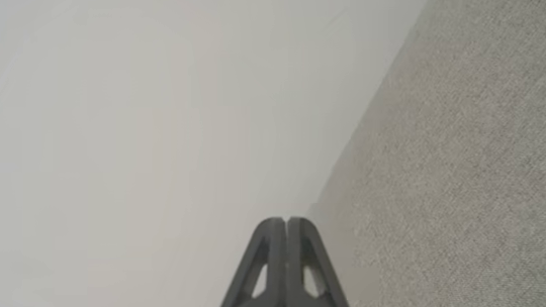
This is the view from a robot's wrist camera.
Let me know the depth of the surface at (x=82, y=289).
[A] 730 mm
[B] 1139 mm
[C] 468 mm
A
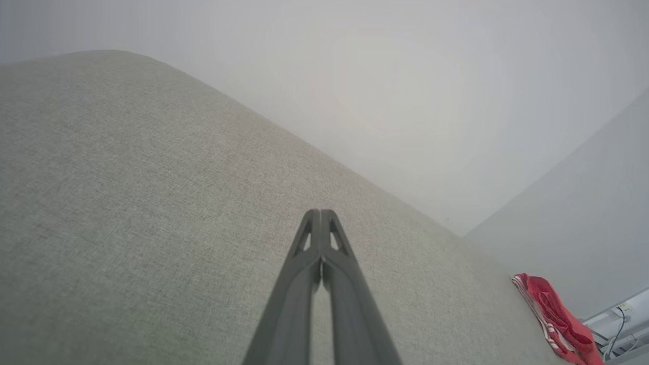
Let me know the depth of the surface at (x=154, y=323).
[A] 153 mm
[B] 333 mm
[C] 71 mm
A
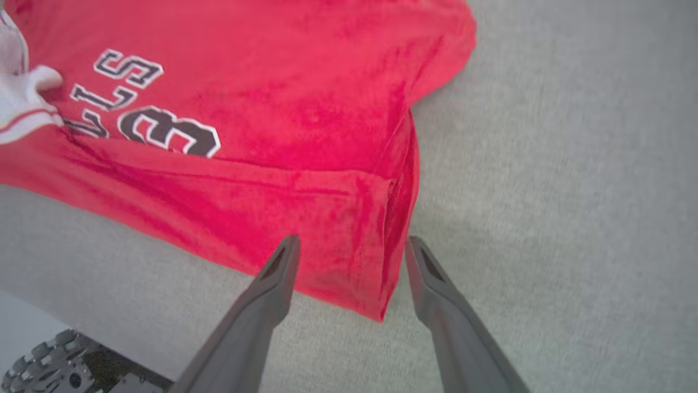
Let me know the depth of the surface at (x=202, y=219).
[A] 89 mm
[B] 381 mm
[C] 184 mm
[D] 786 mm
C
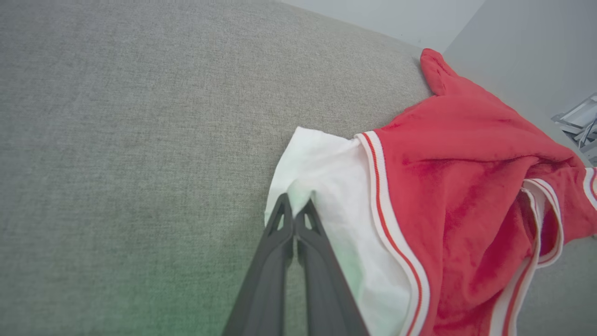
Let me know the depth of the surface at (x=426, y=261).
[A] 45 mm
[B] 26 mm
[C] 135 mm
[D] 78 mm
C
